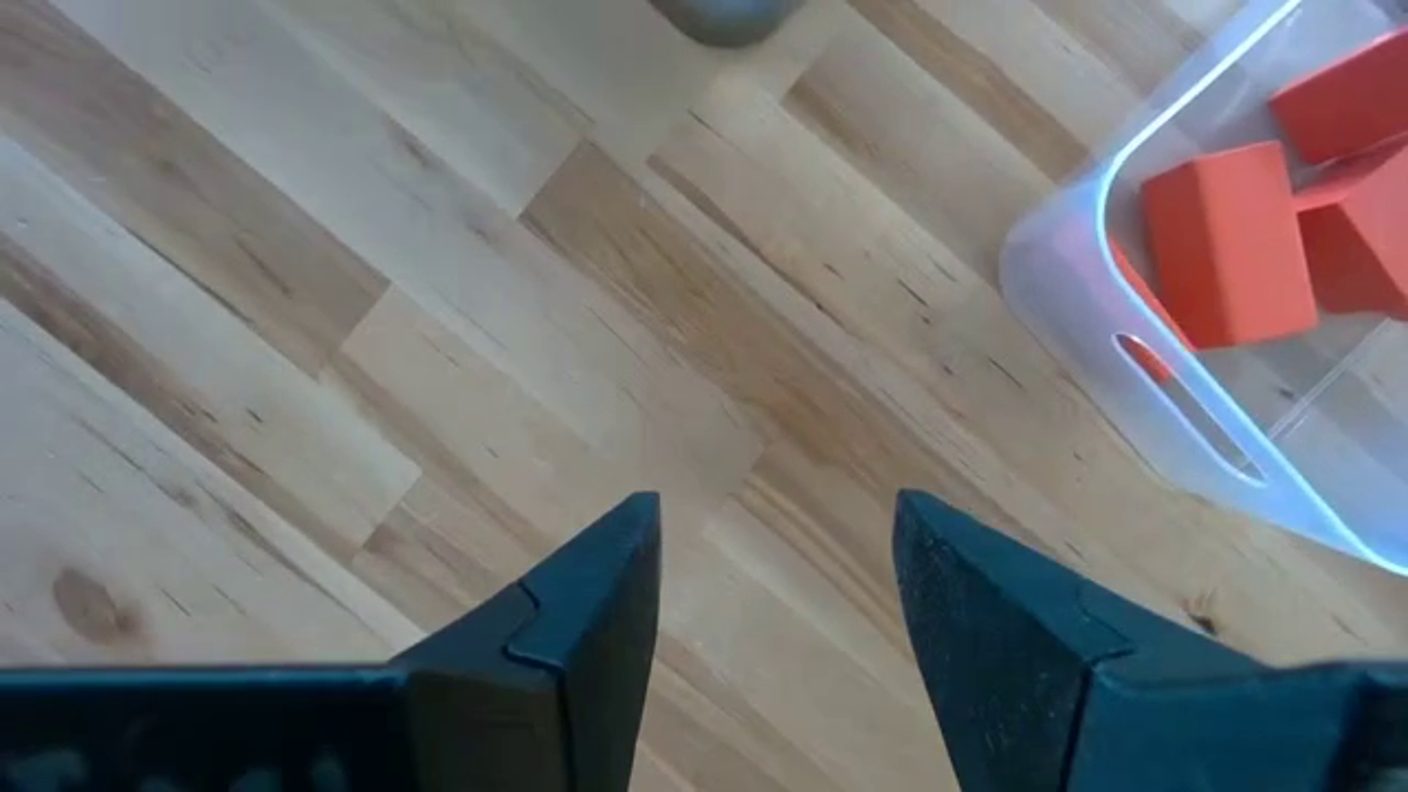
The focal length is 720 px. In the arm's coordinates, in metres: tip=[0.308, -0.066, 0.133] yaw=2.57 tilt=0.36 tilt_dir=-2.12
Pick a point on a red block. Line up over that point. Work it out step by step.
Red block: pixel (1356, 201)
Spot straight below the gripper: (751, 451)
Gap right in the image: about 0.192 m
Gap up in the image: about 0.081 m
Image right, in the arm's axes = (cos(yaw), sin(yaw)) = (cos(2.57), sin(2.57)) = (-0.841, 0.541)
Image up, in the arm's axes = (-sin(yaw), cos(yaw)) = (-0.541, -0.841)
Move = gap right * image right + gap up * image up = 0.192 * (-0.841, 0.541) + 0.081 * (-0.541, -0.841) = (-0.205, 0.036) m
Goal = tip + move = (0.308, -0.066) + (-0.205, 0.036) = (0.103, -0.030) m
Length of the move = sqrt((-0.205)^2 + 0.036^2) = 0.208 m
Lined up already (within 0.02 m)? 0.208 >= 0.02, so no
